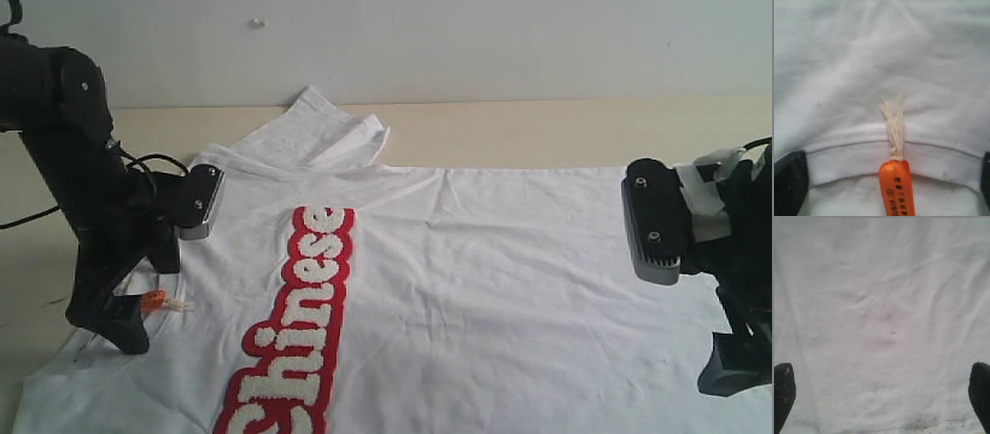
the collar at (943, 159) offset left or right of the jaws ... 24mm right
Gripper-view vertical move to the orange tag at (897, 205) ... Down
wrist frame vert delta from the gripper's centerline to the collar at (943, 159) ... 3mm up
